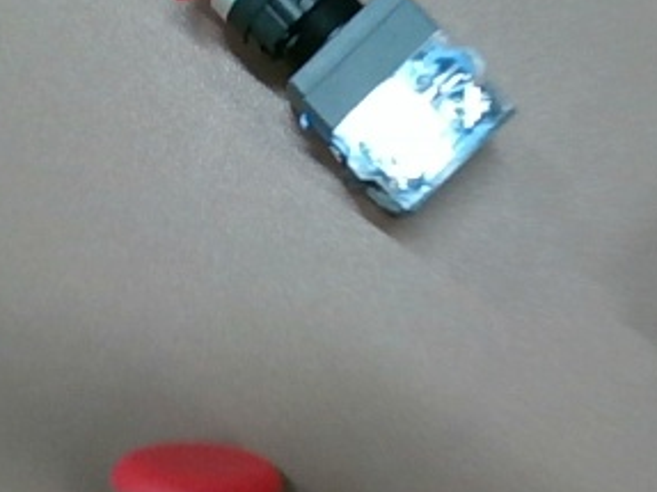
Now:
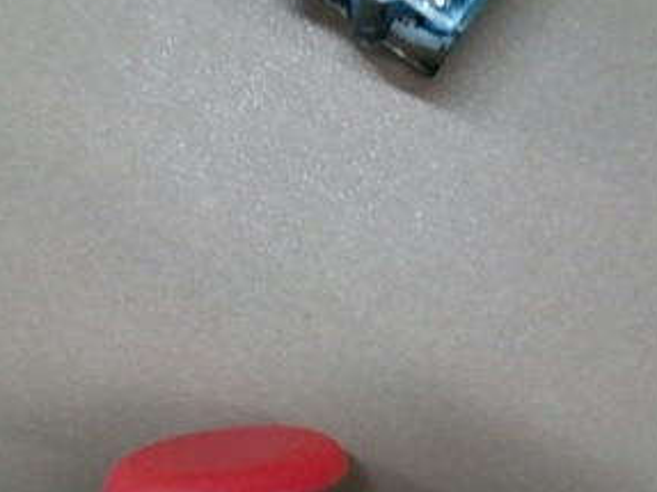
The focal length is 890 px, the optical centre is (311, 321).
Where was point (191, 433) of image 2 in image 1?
[175, 441]
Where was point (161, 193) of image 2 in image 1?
[184, 264]
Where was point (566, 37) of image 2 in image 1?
[497, 207]
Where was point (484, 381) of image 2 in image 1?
[391, 441]
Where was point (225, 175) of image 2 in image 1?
[233, 259]
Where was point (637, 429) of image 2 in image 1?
out of view
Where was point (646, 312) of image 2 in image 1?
[516, 414]
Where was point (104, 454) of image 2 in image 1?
[109, 444]
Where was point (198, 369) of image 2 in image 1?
[188, 396]
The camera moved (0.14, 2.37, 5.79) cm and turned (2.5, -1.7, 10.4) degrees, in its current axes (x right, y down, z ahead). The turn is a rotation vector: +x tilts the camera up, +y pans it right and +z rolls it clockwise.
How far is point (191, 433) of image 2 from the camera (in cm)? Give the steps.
Match in image 1: (175, 441)
Lens distortion: small
Without the rotation = (175, 441) rotated by (-2.5, 1.7, -10.4) degrees = (228, 500)
Disparity in y = 500 − 433 = 67 px
Pixels from centre = 500 − 321 = 179 px
Depth = (focal length × move down − pixels from centre × move ahead) / disparity = (890 × 2.37 − 179 × 5.79) / 67 = (2109.3 − 1036.41) / 67 = 1072.89 / 67 = 16.0 cm
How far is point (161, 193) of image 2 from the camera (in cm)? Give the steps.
Match in image 1: (184, 264)
Lens distortion: small
Without the rotation = (184, 264) rotated by (-2.5, 1.7, -10.4) degrees = (206, 324)
Disparity in y = 324 − 193 = 131 px
Pixels from centre = 324 − 321 = 3 px
Depth = (focal length × move down − pixels from centre × move ahead) / disparity = (890 × 2.37 − 3 × 5.79) / 131 = (2109.3 − 17.37) / 131 = 2091.93 / 131 = 16.0 cm
